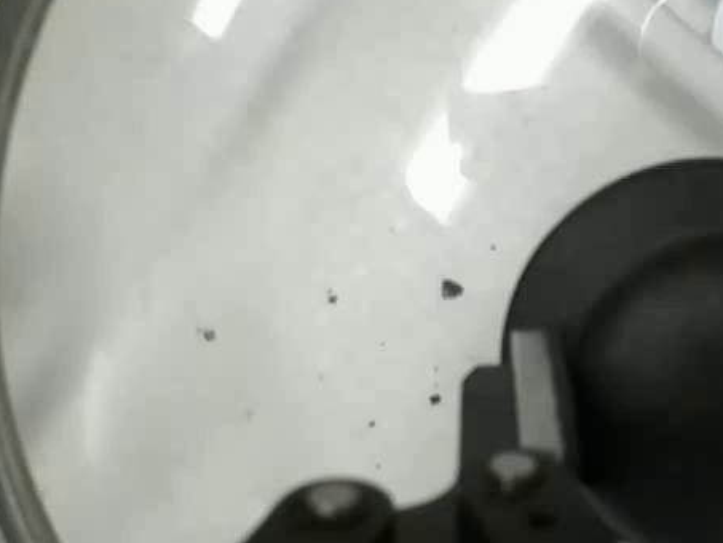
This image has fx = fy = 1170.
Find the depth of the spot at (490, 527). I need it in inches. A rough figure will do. Maybe 5 inches.
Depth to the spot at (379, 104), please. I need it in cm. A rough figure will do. 32 centimetres or so.
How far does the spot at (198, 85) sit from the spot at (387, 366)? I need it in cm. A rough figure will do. About 9 centimetres, straight-line.
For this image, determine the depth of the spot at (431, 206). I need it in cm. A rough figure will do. 32 centimetres from the camera.
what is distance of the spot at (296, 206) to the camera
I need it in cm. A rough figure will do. Approximately 33 centimetres.
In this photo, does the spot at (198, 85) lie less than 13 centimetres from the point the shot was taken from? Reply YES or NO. NO
